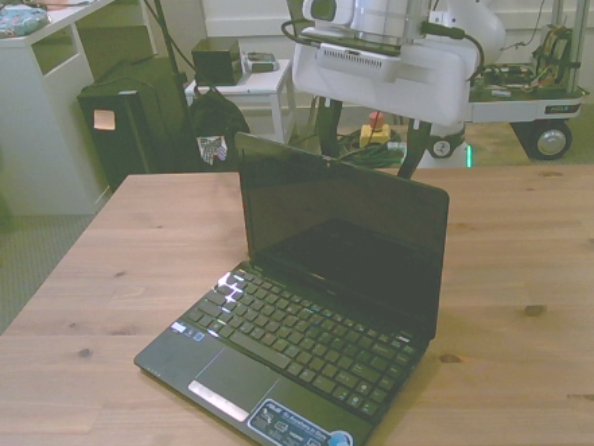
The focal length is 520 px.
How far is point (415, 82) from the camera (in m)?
0.54
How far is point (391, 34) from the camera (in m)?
0.51
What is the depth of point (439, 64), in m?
0.52
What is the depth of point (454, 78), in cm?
51.8
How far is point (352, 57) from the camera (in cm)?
56.0
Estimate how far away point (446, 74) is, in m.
0.52
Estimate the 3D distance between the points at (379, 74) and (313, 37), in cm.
8.4
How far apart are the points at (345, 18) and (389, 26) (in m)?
0.05
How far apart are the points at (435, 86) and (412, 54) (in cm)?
4.0
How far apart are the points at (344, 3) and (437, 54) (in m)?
0.11
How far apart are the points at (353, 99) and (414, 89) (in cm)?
7.1
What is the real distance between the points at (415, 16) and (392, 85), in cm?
7.2
